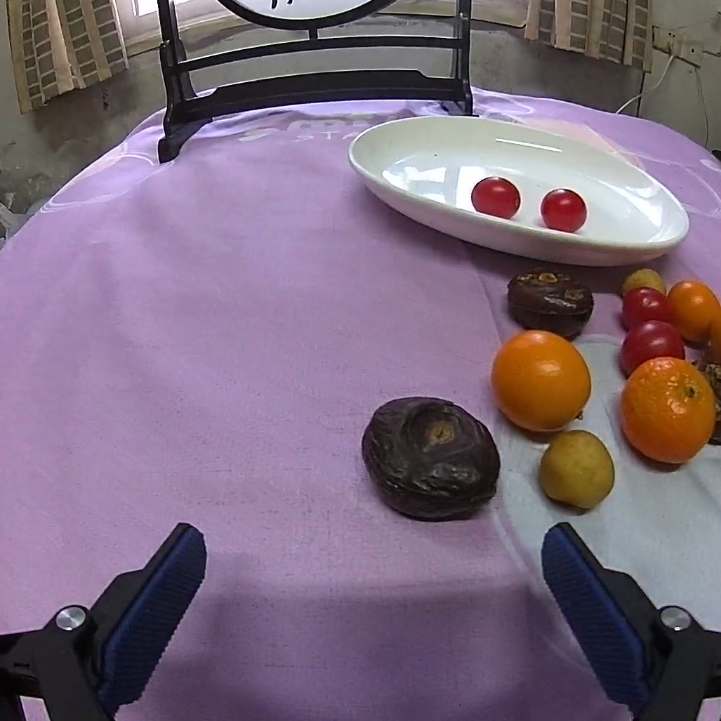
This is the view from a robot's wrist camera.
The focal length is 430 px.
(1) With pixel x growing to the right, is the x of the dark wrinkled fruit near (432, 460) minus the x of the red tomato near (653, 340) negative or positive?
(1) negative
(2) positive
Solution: 1
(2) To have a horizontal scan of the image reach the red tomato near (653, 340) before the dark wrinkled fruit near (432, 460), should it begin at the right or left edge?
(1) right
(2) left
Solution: 1
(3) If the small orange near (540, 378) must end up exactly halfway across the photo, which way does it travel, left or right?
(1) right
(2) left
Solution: 2
